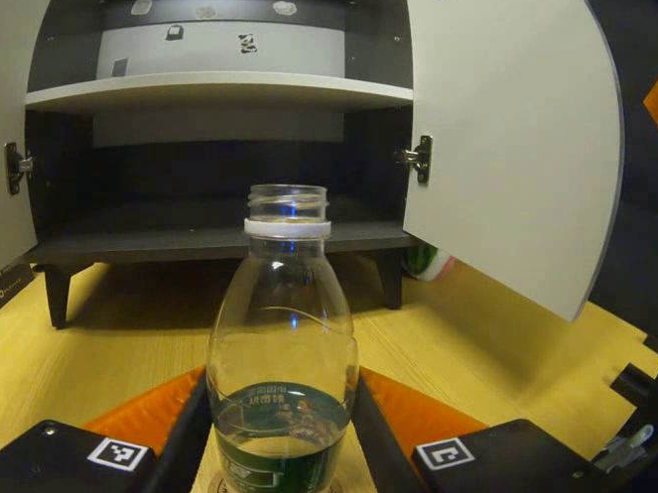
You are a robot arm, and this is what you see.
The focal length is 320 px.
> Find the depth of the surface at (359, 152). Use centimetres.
approximately 51.8 cm
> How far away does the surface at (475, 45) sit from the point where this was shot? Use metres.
approximately 0.231 m
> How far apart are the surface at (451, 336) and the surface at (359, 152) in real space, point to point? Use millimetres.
approximately 359 mm
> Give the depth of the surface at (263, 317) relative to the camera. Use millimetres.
approximately 99 mm
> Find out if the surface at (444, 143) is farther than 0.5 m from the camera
no
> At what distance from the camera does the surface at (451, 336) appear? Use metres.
approximately 0.384 m
